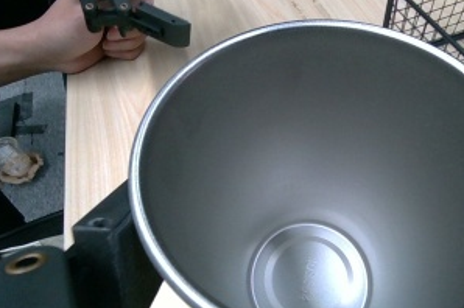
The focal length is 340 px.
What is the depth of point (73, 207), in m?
0.260
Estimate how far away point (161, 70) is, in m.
0.347
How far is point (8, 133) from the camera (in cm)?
111.9
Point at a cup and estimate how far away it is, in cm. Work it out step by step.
Location: (2, 154)
Opposite edges: (1, 169), (15, 140)
Span in the image = √((15 − 1)² + (169 − 140)²) = 32 px
Physical span ≈ 9.3 cm
Depth = focal length × physical span / span in the image = 340 × 9.3 / 32 = 98.8 cm
